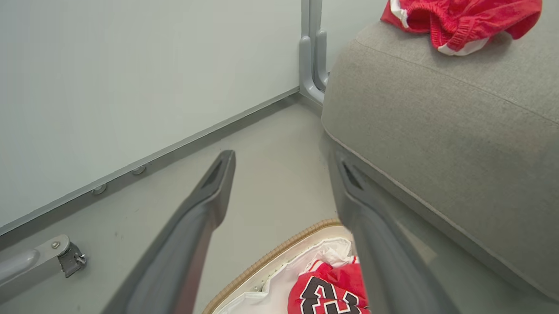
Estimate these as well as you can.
Question: Estimate depth: the point at (274, 184). Report lengths in metres.
Answer: 0.644 m

Question: Along the viewing direction, how far away is the point at (483, 31)? Report lengths in metres.
Answer: 0.304 m

Question: Pick the nearer of the point at (56, 260) and the point at (45, 61).
Answer: the point at (45, 61)

Question: The point at (312, 244) or the point at (71, 284), which one's closer?
Answer: the point at (312, 244)

